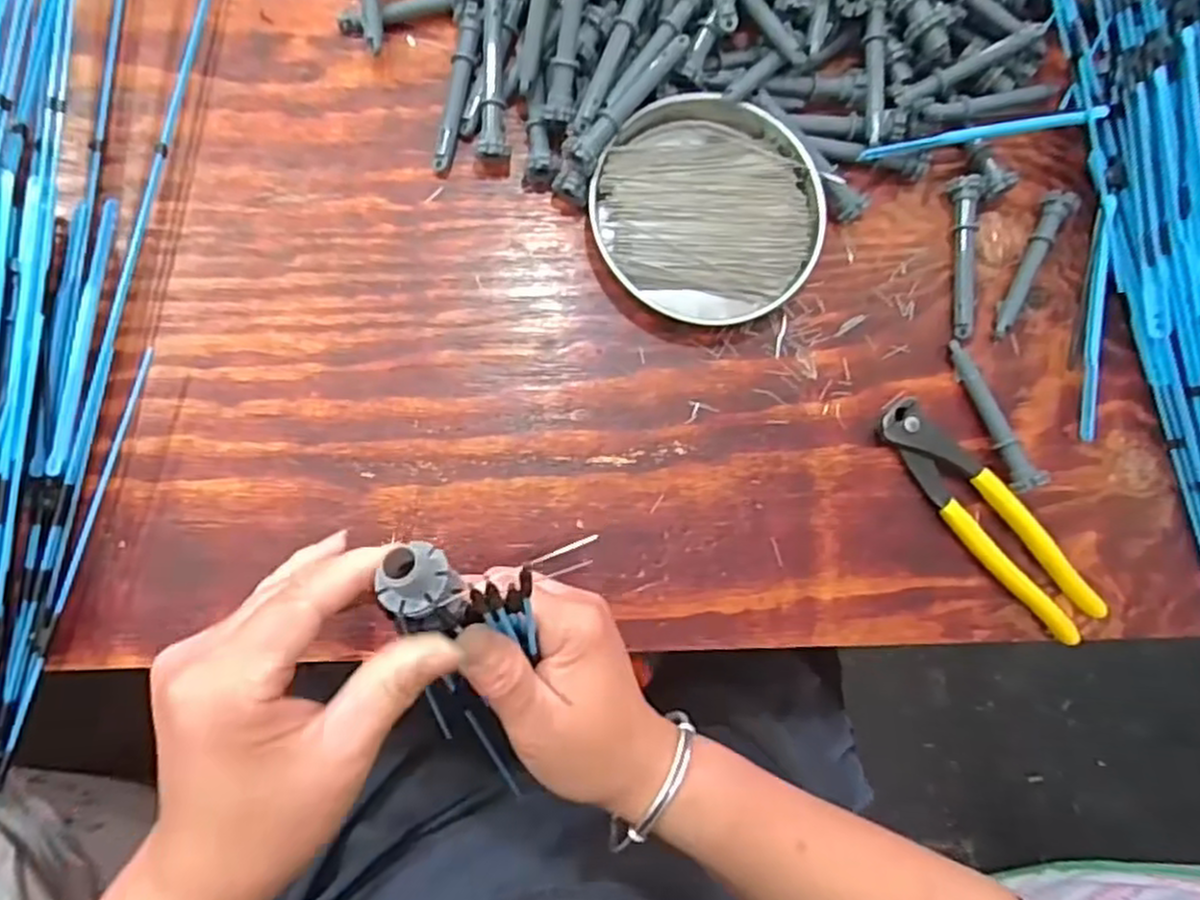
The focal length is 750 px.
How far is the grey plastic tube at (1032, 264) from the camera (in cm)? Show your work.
Opposite edges: (1072, 191), (994, 336)
Real span parallel to the image plane ≈ 9.9 cm
Apparent span = √((1072 - 994)² + (336 - 191)²) = 165 px
Distance from the camera = focal length × real span / apparent span = 750 × 9.9 / 165 = 45.0 cm
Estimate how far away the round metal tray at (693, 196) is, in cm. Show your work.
Opposite edges: (588, 211), (826, 211)
Real span parallel to the image plane ≈ 13.8 cm
Apparent span = 826 - 588 = 238 px
Distance from the camera = focal length × real span / apparent span = 750 × 13.8 / 238 = 43.5 cm
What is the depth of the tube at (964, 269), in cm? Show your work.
Opposite edges: (967, 175), (957, 340)
Real span parallel to the image plane ≈ 9.9 cm
Apparent span = √((967 - 957)² + (340 - 175)²) = 165 px
Distance from the camera = focal length × real span / apparent span = 750 × 9.9 / 165 = 45.0 cm
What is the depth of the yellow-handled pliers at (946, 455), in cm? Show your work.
Opposite edges: (893, 400), (1095, 620)
Real span parallel to the image plane ≈ 17.3 cm
Apparent span = √((1095 - 893)² + (620 - 400)²) = 299 px
Distance from the camera = focal length × real span / apparent span = 750 × 17.3 / 299 = 43.4 cm
